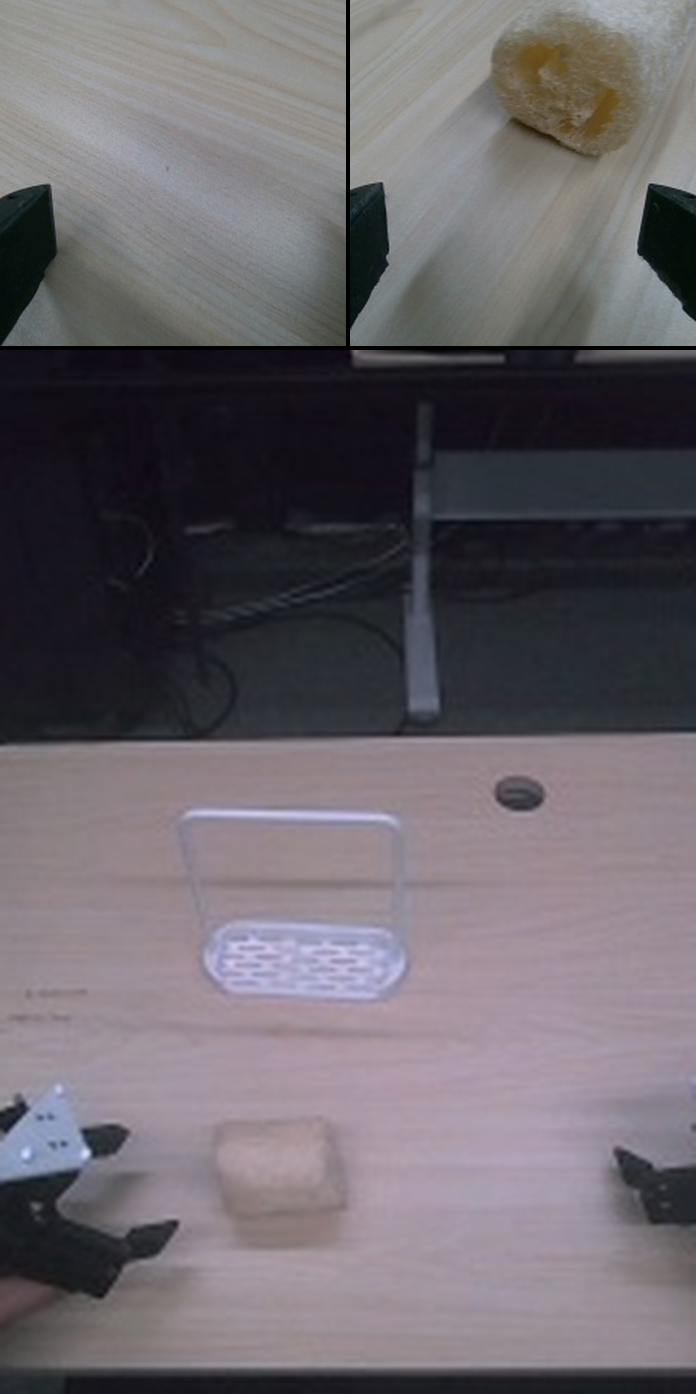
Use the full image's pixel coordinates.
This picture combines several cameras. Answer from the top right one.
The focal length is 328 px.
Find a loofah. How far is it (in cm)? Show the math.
Position in the image: (591, 68)
Edge pixels: (513, 22), (657, 87)
Size in pixels = √((657 − 513)² + (87 − 22)²) = 158 px
Physical size ≈ 5.4 cm
Distance = focal length × physical size / size in pixels = 328 × 5.4 / 158 = 11.2 cm
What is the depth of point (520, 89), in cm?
13.0
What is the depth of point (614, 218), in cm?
13.4
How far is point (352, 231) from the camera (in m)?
0.07
